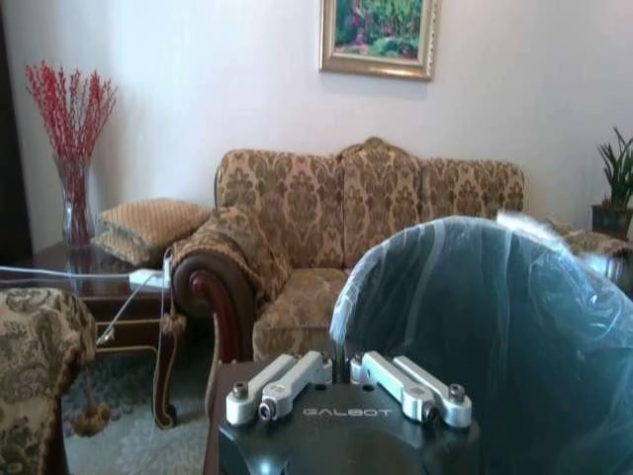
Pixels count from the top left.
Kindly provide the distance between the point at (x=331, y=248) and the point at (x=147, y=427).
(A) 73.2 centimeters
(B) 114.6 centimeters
(B) 114.6 centimeters
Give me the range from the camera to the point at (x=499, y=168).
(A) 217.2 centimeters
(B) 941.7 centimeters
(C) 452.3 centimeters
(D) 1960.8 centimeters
(A) 217.2 centimeters
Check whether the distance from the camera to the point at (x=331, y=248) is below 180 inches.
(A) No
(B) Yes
(B) Yes
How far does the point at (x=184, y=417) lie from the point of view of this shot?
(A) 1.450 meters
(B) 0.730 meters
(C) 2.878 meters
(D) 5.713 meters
(A) 1.450 meters
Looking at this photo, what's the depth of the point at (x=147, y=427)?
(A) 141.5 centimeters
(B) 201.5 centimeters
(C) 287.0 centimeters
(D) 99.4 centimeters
(A) 141.5 centimeters
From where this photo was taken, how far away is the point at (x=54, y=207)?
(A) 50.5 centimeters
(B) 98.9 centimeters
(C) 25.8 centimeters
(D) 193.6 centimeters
(D) 193.6 centimeters
